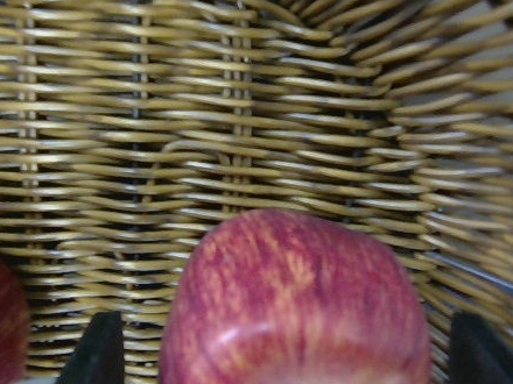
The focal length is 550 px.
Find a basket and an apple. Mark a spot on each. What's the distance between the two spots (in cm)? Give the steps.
Basket: at (112, 63), depth: about 17.0 cm
Apple: at (299, 331), depth: about 12.5 cm
Difference across the image: about 8.7 cm
Depth difference = 17.0 - 12.5 = 4.5 cm
Distance = sqrt(difference across the image^2 + depth difference^2) = sqrt(8.7^2 + 4.5^2) = 9.8 cm
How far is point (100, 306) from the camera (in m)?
0.197
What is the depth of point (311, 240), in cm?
14.2
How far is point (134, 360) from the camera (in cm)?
20.5
